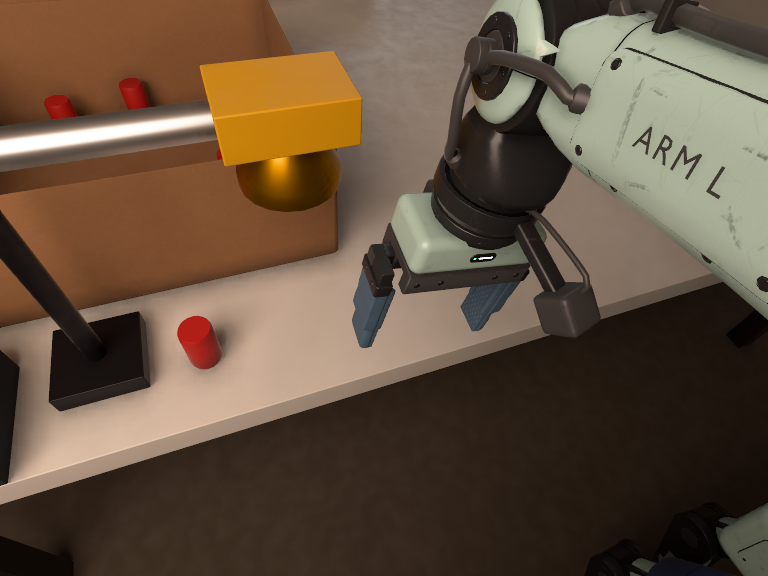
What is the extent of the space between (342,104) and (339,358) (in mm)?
369

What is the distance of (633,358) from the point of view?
158.5 centimetres

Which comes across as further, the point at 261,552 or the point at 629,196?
the point at 261,552

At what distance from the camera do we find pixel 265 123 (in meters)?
0.407

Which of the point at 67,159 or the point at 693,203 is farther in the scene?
the point at 67,159

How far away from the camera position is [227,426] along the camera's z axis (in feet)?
2.065

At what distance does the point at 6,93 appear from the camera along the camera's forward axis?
90.4 cm

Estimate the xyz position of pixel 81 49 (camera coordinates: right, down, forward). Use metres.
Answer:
(-0.571, -0.450, 0.892)

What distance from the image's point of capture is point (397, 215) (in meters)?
0.309

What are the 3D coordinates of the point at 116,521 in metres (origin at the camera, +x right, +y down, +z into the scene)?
(-0.672, 0.587, 1.188)

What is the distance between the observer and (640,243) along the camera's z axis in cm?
86.2

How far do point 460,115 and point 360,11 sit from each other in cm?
136.6

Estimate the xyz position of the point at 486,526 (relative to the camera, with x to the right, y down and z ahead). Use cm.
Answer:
(26.8, 62.4, 123.7)

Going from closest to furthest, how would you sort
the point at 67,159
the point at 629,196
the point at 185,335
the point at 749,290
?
the point at 749,290 → the point at 629,196 → the point at 67,159 → the point at 185,335

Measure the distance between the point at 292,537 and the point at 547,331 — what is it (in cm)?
115.2

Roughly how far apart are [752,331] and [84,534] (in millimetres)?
2062

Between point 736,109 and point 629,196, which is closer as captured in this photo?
point 736,109

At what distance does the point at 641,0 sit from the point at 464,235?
5.60 inches

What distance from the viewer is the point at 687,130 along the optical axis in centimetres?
14.2

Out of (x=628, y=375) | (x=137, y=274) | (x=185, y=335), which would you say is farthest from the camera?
(x=628, y=375)

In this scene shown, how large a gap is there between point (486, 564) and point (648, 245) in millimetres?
864

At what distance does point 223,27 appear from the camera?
94.8 cm

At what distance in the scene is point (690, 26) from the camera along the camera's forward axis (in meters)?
0.151
